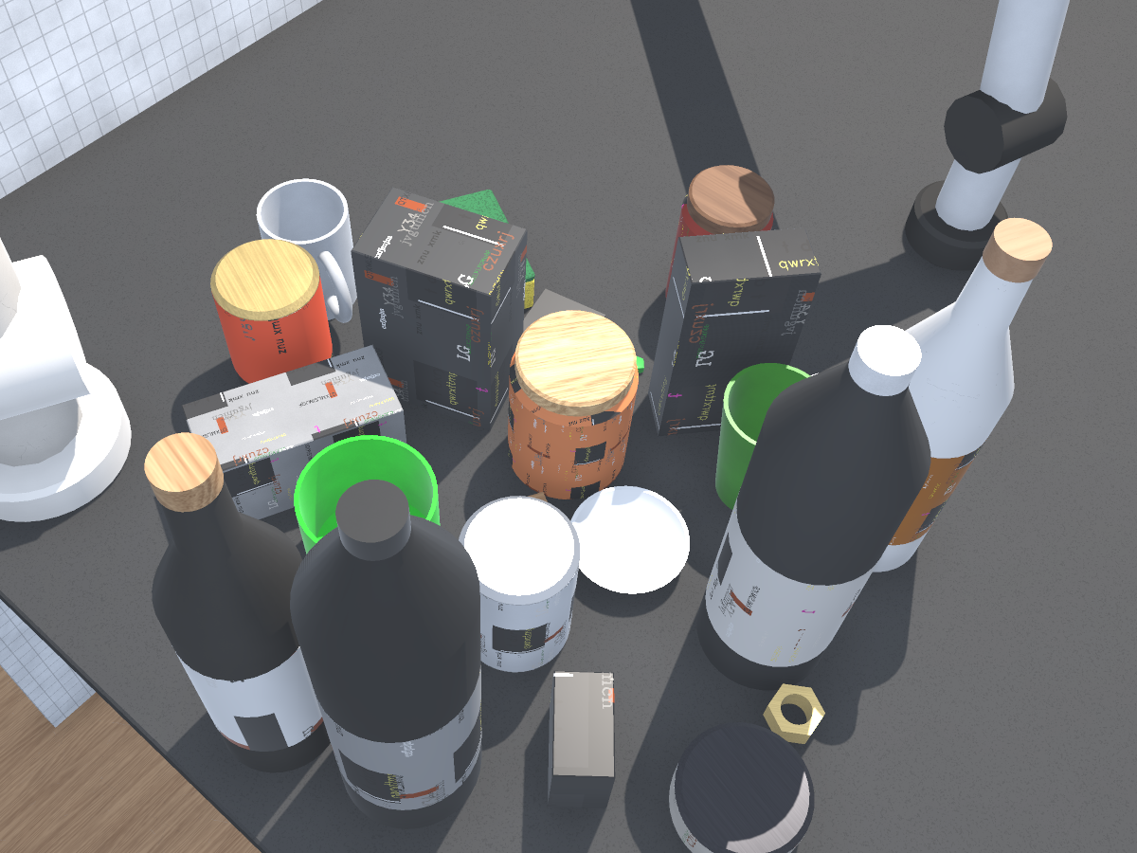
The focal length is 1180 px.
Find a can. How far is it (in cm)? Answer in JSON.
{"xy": [741, 792], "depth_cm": 70.7}
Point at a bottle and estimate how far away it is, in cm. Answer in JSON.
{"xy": [232, 611], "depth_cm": 56.7}
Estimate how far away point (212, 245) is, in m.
0.97
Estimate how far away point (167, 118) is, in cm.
105.1
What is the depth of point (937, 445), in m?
0.70
